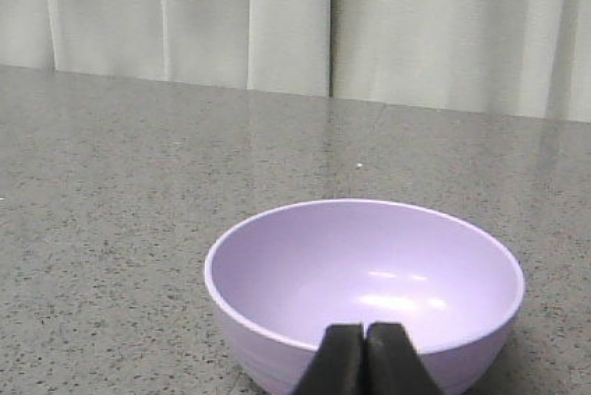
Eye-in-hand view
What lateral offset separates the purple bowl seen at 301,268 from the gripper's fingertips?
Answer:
left 28 mm
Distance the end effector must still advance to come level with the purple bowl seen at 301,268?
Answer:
207 mm
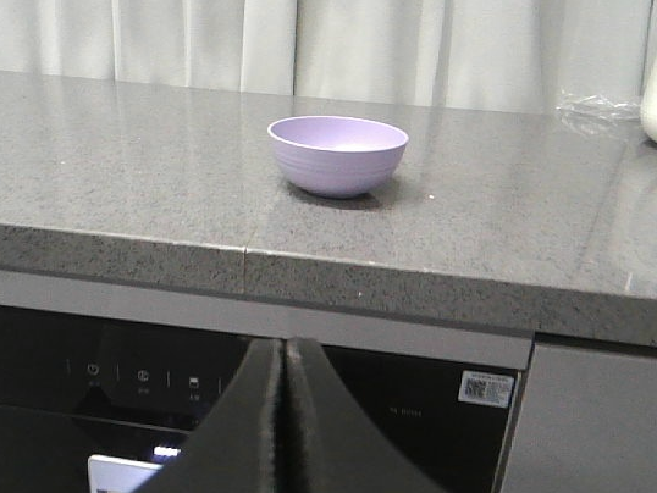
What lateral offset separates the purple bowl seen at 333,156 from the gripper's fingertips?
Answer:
right 49 mm
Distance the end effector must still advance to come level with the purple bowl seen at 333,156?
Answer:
411 mm
